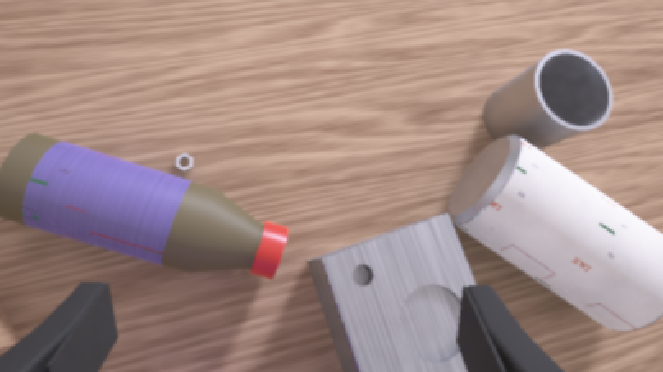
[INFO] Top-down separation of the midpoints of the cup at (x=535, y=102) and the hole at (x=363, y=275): 172 mm
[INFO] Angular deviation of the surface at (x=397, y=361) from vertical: 90 deg
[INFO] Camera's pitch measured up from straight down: 16 deg
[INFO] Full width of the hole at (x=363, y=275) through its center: 11 mm
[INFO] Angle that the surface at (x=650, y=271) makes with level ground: 9 deg
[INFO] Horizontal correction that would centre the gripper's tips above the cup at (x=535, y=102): 222 mm
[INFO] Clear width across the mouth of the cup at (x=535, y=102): 48 mm
